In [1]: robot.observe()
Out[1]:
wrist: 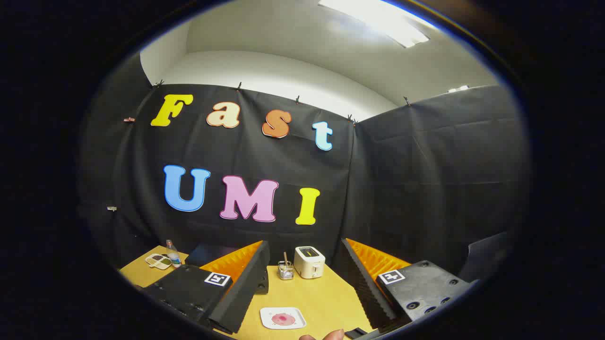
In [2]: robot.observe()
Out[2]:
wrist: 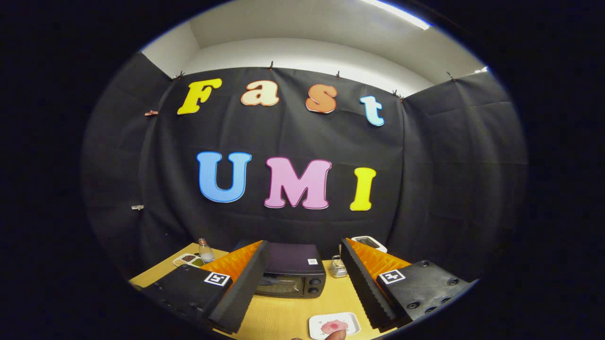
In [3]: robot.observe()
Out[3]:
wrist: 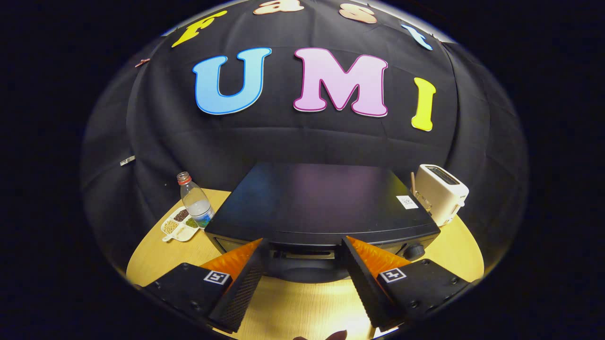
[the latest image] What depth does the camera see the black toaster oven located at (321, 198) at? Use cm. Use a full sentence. The black toaster oven located at (321, 198) lies at roughly 22.9 cm from the camera.
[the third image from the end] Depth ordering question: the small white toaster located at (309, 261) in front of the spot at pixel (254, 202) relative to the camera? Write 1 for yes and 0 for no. 1
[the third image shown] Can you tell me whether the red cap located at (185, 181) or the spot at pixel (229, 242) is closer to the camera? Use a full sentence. In the depth comparison of the red cap located at (185, 181) and the spot at pixel (229, 242), the closer one is the spot at pixel (229, 242).
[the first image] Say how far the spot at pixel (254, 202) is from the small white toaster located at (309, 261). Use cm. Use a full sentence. Between the spot at pixel (254, 202) and the small white toaster located at (309, 261), the distance is 51.5 cm.
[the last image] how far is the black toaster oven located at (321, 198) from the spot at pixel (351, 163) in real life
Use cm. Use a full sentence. The straight-line distance between the spot at pixel (351, 163) and the black toaster oven located at (321, 198) is 43.2 cm.
